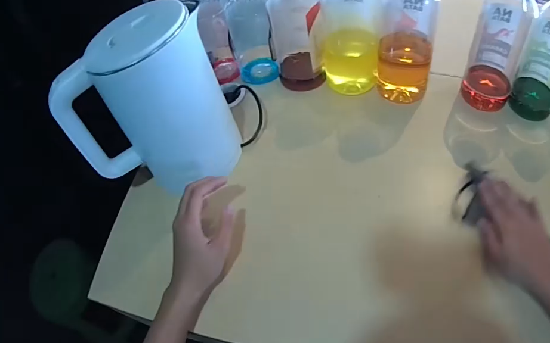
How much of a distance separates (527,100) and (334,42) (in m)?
0.333

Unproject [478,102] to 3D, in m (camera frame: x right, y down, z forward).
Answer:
(0.321, -0.120, 0.520)

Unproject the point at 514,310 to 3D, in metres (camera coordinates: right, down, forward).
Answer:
(0.266, 0.155, 0.326)

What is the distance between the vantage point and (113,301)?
0.439 metres

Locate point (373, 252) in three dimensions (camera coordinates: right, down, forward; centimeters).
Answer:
(11.5, 9.6, 41.2)

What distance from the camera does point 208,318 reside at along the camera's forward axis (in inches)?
16.14

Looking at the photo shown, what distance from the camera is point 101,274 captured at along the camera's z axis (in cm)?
46.7

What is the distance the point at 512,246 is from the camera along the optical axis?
13.53 inches

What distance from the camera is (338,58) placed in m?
0.570

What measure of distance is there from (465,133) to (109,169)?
512 millimetres

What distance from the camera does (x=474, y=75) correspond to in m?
0.528

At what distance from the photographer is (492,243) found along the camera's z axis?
370 millimetres

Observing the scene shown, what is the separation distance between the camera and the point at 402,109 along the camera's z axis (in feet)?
1.772

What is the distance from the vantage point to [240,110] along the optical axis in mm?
615

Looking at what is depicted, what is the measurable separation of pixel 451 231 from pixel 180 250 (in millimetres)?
324
